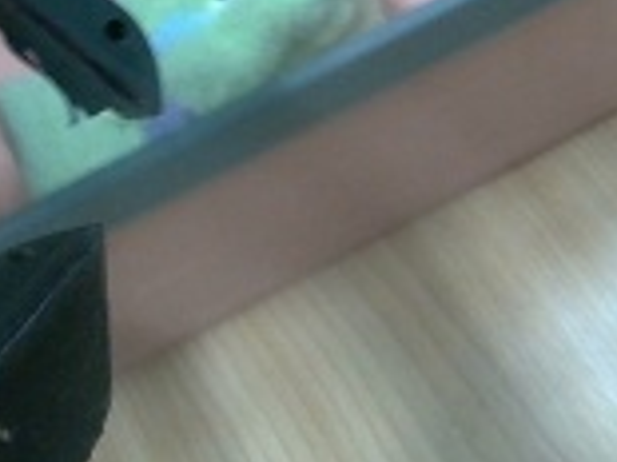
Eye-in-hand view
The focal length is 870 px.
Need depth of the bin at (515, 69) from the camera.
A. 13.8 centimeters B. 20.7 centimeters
B
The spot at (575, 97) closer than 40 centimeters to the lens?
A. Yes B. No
A
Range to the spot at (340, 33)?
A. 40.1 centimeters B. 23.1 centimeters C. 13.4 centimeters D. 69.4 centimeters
B
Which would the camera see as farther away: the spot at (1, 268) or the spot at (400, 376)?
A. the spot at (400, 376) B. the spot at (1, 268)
A
